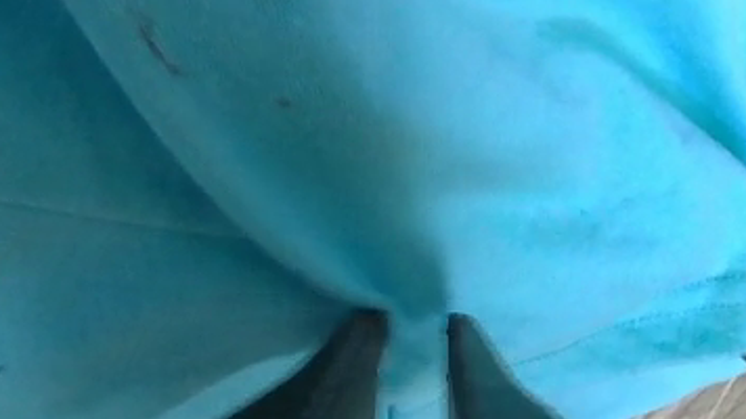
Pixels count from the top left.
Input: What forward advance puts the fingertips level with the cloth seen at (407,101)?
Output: 10 millimetres.
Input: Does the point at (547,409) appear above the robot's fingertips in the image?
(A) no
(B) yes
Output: (A)
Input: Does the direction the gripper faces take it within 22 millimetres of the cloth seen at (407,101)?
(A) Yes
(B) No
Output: (B)
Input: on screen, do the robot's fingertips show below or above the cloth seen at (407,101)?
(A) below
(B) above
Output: (A)
